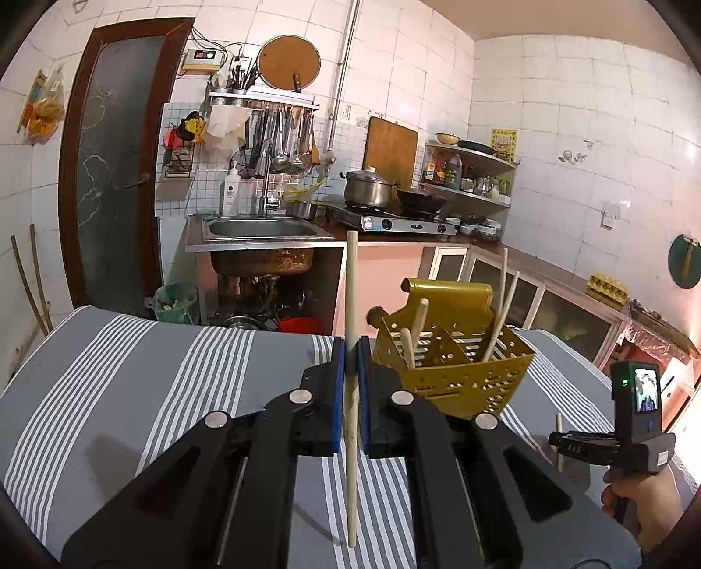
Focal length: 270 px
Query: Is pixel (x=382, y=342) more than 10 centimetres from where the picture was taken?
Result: yes
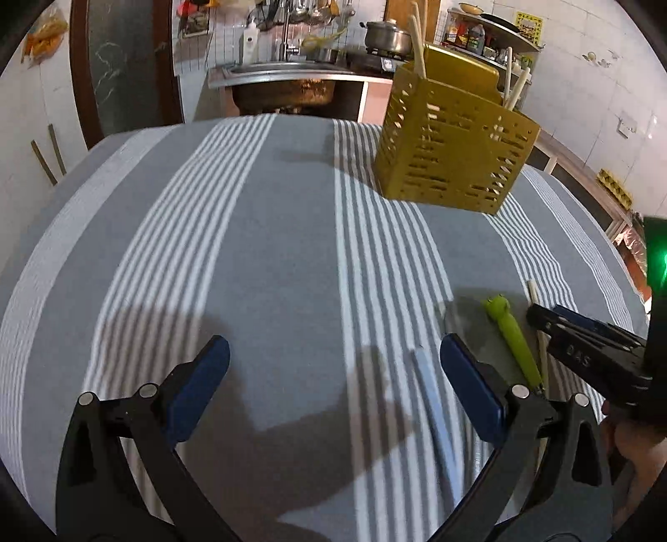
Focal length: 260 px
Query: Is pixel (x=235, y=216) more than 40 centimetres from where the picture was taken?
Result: no
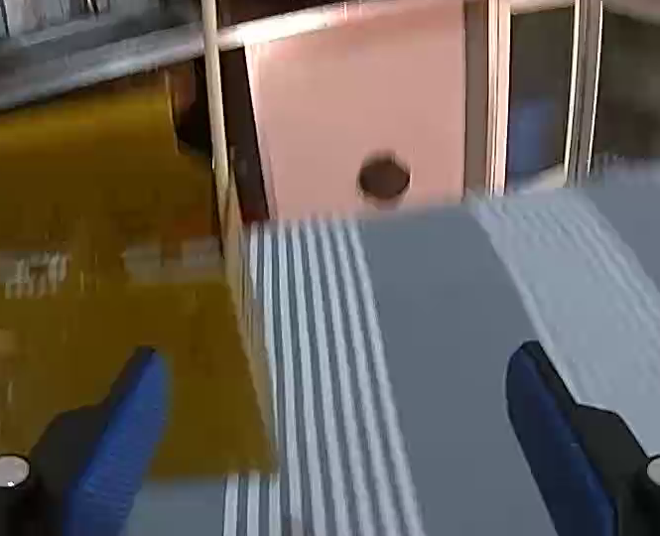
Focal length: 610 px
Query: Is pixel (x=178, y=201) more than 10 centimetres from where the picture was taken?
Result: yes
